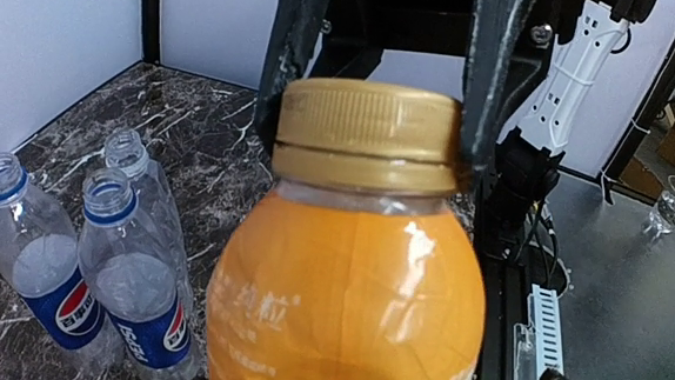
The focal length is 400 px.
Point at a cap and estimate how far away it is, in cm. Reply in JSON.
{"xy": [348, 132], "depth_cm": 6.8}
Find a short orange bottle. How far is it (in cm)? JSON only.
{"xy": [346, 295], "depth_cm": 6.5}
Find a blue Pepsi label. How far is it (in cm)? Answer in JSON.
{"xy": [158, 342], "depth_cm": 24.0}
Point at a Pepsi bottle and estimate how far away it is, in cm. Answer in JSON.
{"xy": [38, 234], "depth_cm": 19.3}
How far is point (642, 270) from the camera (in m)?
0.574
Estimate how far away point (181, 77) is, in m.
0.715
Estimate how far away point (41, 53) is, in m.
0.494
